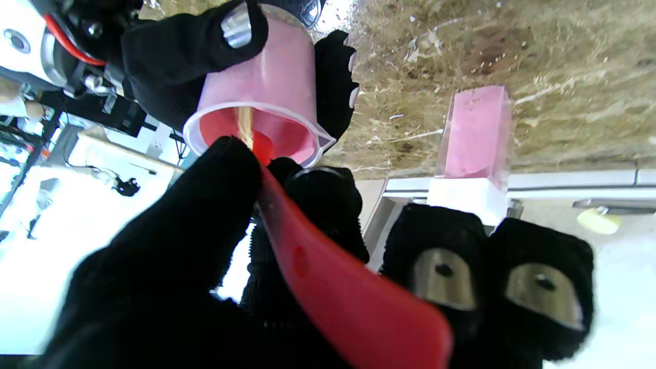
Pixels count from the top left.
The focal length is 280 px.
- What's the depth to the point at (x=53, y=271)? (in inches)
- 86.5 in
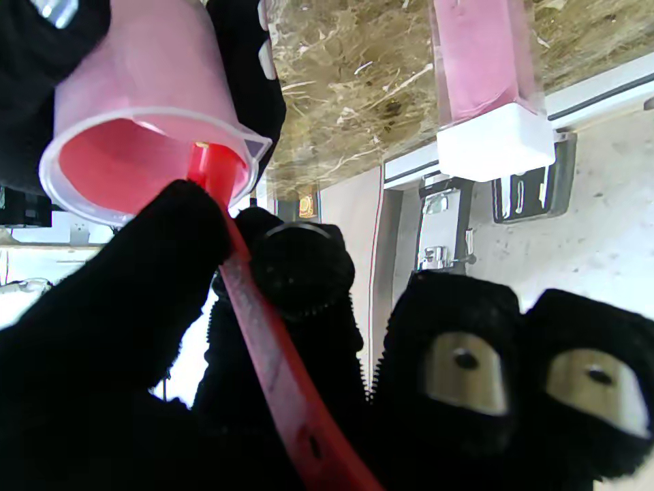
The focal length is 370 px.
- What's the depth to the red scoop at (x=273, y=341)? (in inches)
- 2.8 in
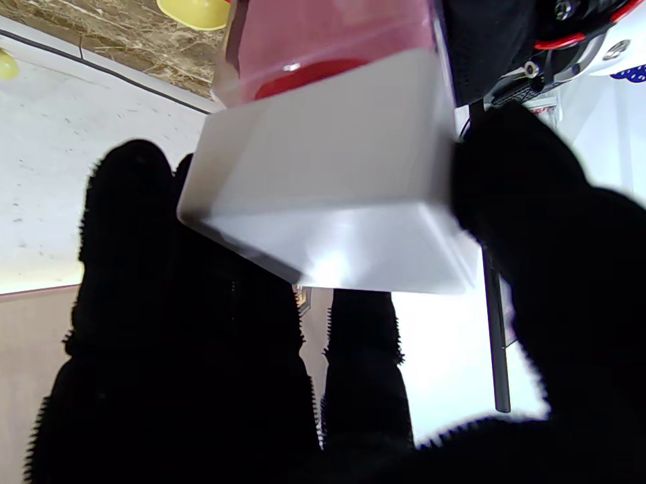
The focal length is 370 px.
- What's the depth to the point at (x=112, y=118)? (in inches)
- 20.1 in
